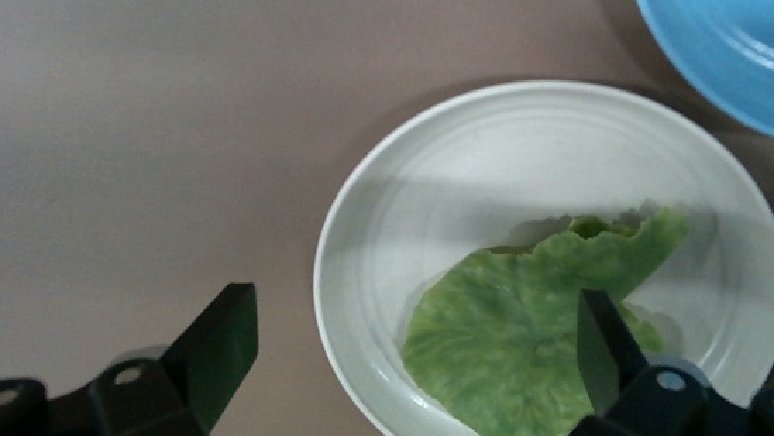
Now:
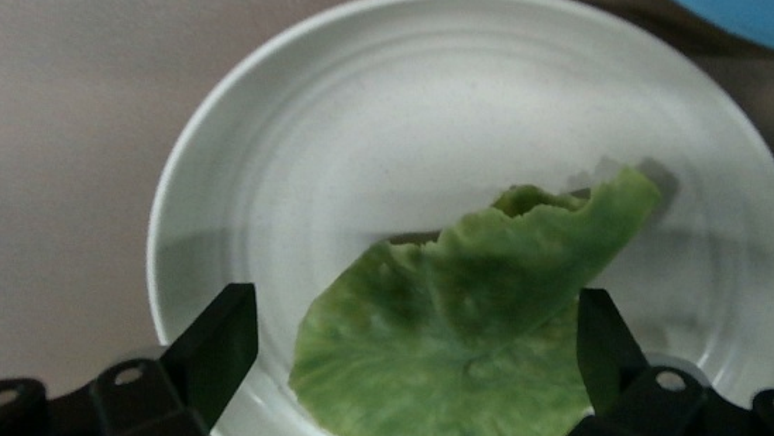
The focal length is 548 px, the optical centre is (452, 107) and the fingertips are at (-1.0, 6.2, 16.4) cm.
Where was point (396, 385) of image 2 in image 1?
[477, 360]
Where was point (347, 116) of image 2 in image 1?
[464, 157]
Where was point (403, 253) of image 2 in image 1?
[502, 260]
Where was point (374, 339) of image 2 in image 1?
[469, 322]
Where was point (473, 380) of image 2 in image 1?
[537, 357]
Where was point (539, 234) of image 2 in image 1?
[602, 252]
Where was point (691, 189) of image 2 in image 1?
[710, 226]
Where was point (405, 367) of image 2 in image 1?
[486, 345]
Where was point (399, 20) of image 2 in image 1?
[511, 98]
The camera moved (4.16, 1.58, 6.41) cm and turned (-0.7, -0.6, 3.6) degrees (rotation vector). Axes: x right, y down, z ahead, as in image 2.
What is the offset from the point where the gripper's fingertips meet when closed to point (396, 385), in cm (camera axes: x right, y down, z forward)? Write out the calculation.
Match in image 1: (477, 360)
Lens distortion: small
With the camera's turn undone = (477, 360) rotated by (0.7, 0.6, -3.6) degrees = (498, 350)
Shift in x = 498 - 396 = 102 px
Pixels from centre = 498 - 452 = 46 px
Depth = (focal length * move right - pixels from centre * move ahead) / shift = (548 * 4.16 - 46 * 6.41) / 102 = (2279.68 - 294.86) / 102 = 1984.82 / 102 = 19.5 cm
Right of the camera = (x - centre x) * depth / focal length = (396 - 452) * 19.5 / 548 = -2.0 cm
Down from the camera = (y - centre y) * depth / focal length = (385 - 107) * 19.5 / 548 = 9.9 cm
From the fingertips = (right, down, depth) - fingertips = (-2.0, 9.9, 19.5) - (-1.0, 6.2, 16.4) = (-1.0, 3.7, 3.1) cm
Between the fingers? no
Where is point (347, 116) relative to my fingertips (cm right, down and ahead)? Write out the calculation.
Match in image 1: (464, 157)
Lens distortion: small
With the camera's turn undone = (464, 157) rotated by (0.7, 0.6, -3.6) degrees = (473, 149)
Shift in x = 473 - 347 = 126 px
Pixels from centre = 473 - 452 = 21 px
Depth = (focal length * move right - pixels from centre * move ahead) / shift = (548 * 4.16 - 21 * 6.41) / 126 = (2279.68 - 134.61) / 126 = 2145.07 / 126 = 17.0 cm
Right of the camera = (x - centre x) * depth / focal length = (347 - 452) * 17.0 / 548 = -3.3 cm
Down from the camera = (y - centre y) * depth / focal length = (116 - 107) * 17.0 / 548 = 0.3 cm
From the fingertips = (right, down, depth) - fingertips = (-3.3, 0.3, 17.0) - (-1.0, 6.2, 16.4) = (-2.3, -5.9, 0.6) cm
Between the fingers? no
